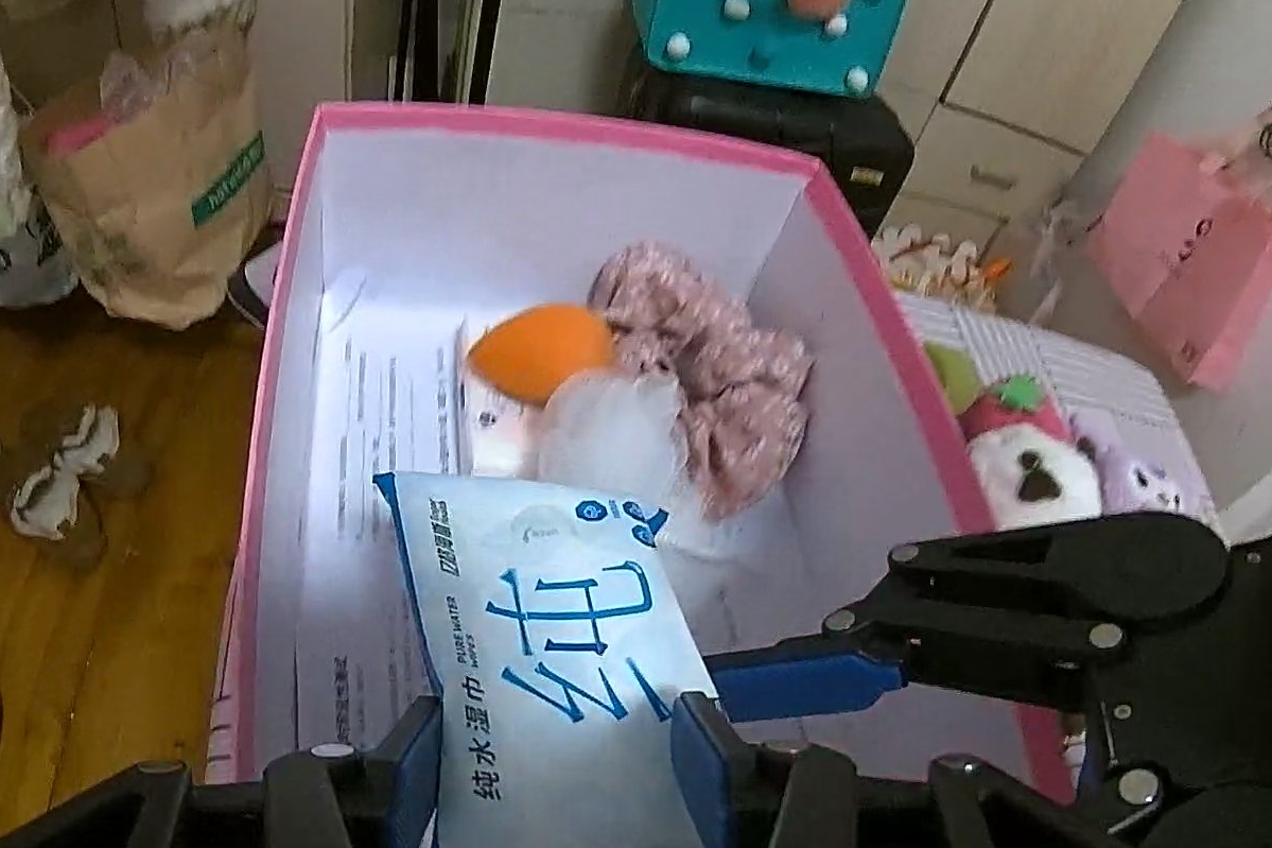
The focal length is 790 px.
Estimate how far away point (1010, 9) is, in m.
0.78
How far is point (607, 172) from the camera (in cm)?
28.0
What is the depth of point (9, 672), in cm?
80.0
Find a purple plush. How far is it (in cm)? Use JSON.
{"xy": [1133, 486], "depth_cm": 33.9}
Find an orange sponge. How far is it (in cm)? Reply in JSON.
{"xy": [538, 347], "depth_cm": 27.4}
